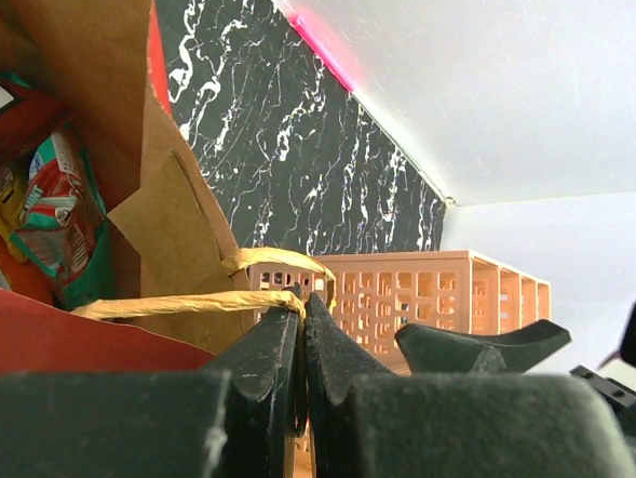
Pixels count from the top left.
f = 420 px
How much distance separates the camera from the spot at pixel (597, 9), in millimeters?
That's 545 mm.
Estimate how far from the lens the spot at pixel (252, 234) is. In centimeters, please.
The depth is 53.2 cm.
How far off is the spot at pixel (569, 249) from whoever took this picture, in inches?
The spot at pixel (569, 249) sits about 34.7 in away.
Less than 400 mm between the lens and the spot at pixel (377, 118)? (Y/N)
N.
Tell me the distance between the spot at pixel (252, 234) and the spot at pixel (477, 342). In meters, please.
About 0.341 m, straight-line.
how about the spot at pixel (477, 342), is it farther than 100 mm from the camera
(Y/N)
Y.
